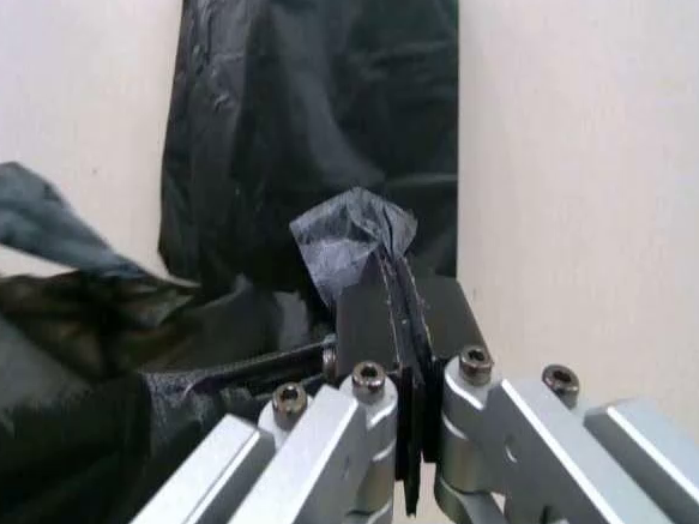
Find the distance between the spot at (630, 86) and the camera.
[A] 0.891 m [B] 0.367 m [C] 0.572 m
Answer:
[B] 0.367 m
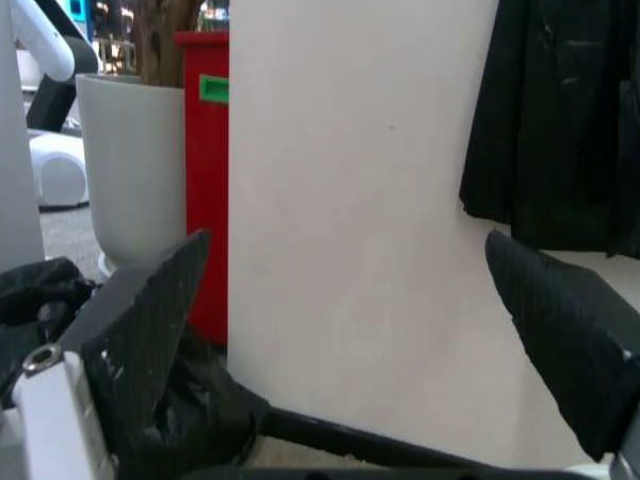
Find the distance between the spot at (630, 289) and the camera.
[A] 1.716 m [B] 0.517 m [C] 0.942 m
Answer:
[B] 0.517 m
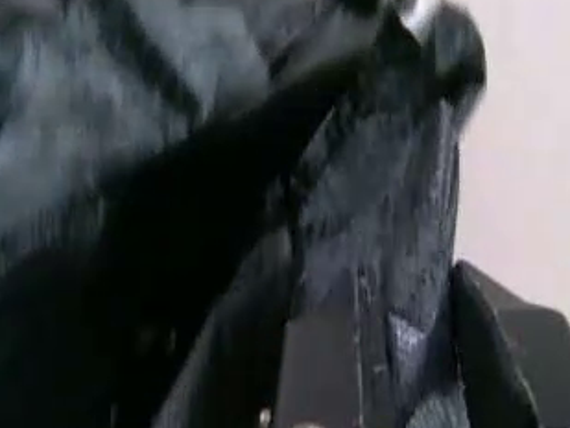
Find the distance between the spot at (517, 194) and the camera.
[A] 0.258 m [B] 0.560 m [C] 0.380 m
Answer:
[C] 0.380 m
